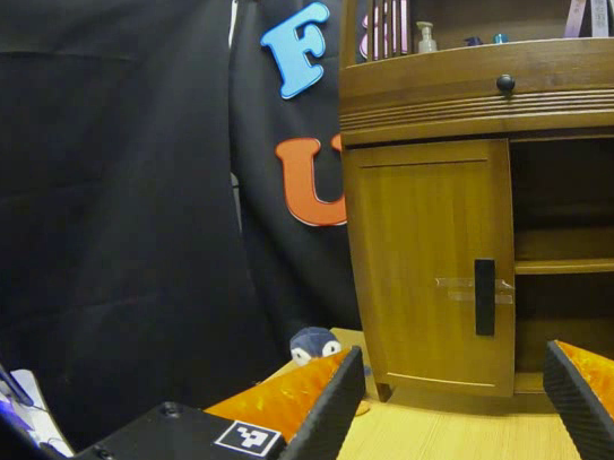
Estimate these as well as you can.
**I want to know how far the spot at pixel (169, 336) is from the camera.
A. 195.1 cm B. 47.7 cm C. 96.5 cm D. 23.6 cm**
C.

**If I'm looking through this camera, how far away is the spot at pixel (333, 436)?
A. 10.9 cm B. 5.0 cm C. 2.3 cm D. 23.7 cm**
A.

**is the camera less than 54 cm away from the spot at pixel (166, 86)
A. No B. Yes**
A.

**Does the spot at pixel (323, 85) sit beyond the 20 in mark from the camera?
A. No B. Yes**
B.

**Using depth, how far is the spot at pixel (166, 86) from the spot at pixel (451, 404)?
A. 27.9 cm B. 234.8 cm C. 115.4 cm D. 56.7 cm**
C.

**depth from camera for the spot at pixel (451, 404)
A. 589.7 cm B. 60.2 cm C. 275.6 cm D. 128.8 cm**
B.

